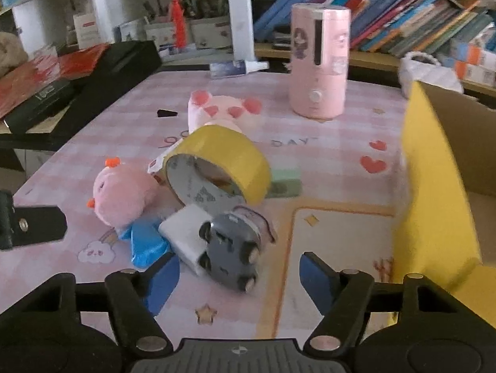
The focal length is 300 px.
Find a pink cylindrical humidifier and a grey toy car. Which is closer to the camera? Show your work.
Pink cylindrical humidifier: pixel (319, 65), depth ≈ 36.1 cm
Grey toy car: pixel (235, 236), depth ≈ 19.1 cm
Depths: 19.1 < 36.1
Closer: grey toy car
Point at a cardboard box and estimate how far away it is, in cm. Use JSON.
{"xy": [479, 223], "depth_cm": 24.3}
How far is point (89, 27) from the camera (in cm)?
70.5
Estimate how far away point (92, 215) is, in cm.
29.6
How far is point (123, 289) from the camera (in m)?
0.079
